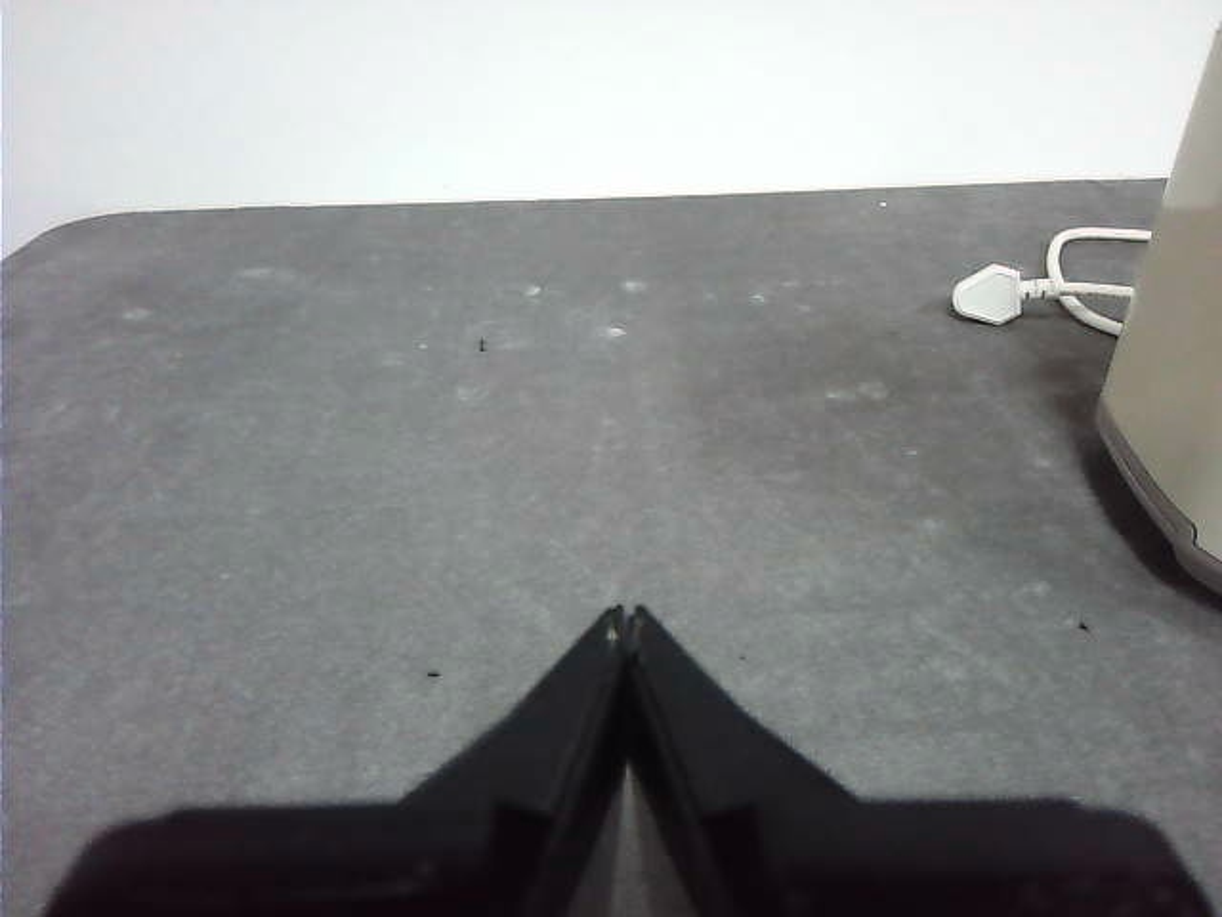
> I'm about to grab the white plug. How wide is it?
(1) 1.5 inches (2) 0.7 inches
1
